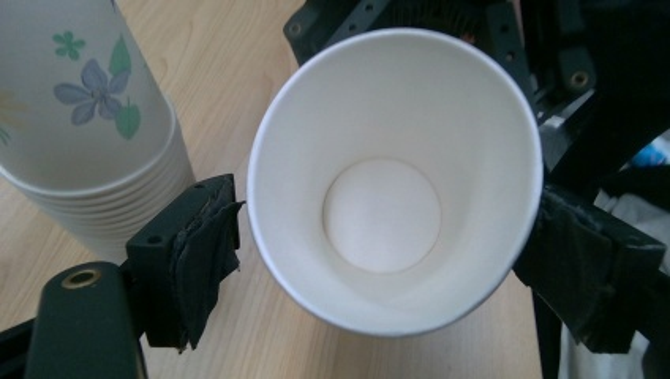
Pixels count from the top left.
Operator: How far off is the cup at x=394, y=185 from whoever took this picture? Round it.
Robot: approx. 12 cm
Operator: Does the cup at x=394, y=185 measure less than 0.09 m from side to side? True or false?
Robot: true
